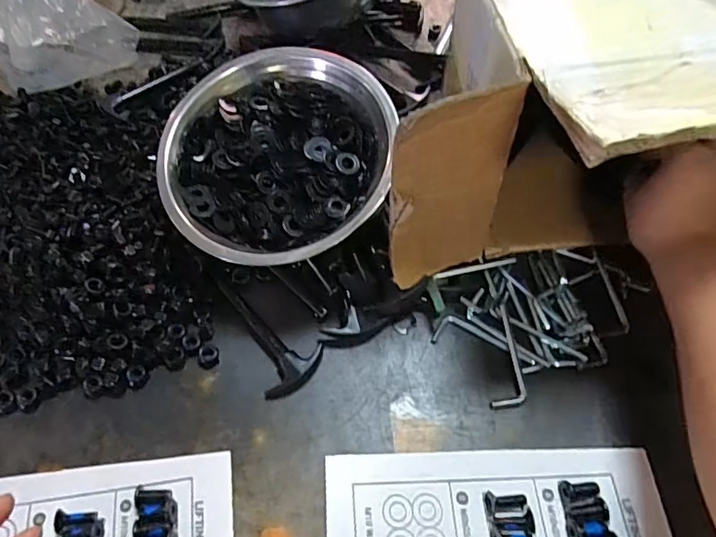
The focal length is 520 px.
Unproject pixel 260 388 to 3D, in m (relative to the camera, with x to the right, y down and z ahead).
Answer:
(-0.075, 0.092, 0.400)

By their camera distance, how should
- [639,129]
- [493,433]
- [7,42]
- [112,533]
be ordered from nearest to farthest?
[639,129]
[112,533]
[493,433]
[7,42]

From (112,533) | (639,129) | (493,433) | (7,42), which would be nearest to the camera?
(639,129)

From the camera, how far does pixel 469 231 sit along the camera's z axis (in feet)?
1.310

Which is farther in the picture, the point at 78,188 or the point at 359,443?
the point at 78,188

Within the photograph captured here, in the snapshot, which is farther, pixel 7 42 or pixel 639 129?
pixel 7 42

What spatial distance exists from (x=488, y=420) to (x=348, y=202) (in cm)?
19.7

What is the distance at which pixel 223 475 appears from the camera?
0.364m

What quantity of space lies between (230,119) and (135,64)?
0.226 meters

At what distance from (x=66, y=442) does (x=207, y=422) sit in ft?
0.342

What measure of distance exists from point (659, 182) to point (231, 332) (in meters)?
0.339

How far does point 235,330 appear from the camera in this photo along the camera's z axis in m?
0.418

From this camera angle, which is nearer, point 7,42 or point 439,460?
point 439,460

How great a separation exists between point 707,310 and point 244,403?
31.1 cm

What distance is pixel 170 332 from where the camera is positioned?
409 mm

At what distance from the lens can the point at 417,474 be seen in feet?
1.218

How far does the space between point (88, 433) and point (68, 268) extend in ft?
0.420

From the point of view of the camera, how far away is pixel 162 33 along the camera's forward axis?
59.2 cm

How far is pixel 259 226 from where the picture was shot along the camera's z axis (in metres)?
0.416

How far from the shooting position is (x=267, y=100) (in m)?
0.434

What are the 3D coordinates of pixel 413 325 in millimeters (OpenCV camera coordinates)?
(45, 46, 430)

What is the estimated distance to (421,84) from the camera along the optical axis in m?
0.565

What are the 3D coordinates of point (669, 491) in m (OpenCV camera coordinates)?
(0.208, 0.149, 0.366)
